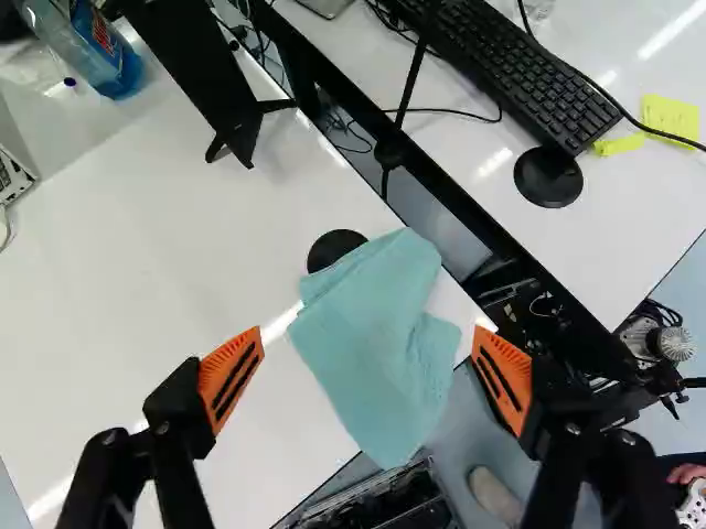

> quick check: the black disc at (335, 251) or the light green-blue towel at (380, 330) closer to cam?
The light green-blue towel
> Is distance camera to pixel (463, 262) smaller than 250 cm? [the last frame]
Yep
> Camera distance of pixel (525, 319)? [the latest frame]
~92 cm
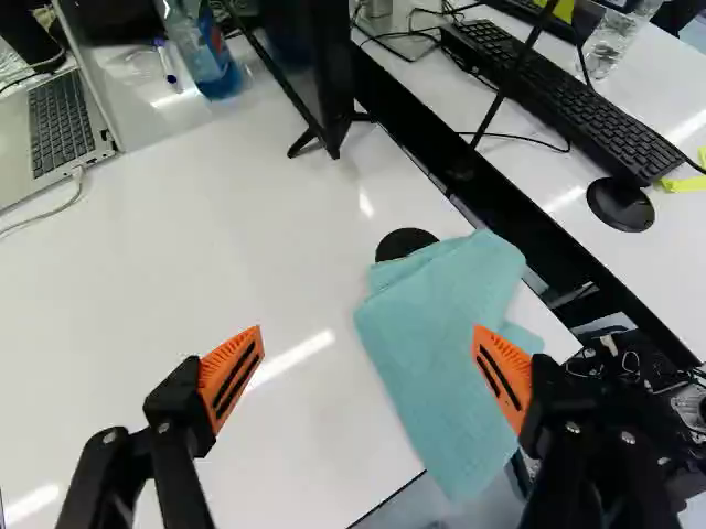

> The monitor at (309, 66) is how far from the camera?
~26 cm
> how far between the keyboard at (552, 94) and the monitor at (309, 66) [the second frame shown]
~38 cm
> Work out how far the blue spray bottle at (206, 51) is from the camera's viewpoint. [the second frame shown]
~40 cm
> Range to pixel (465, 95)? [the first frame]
~38 cm
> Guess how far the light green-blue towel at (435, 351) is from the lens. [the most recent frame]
~27 cm
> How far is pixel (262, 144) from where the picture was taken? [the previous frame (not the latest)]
~38 cm
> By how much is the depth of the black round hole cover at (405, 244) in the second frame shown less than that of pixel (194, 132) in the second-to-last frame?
5 cm
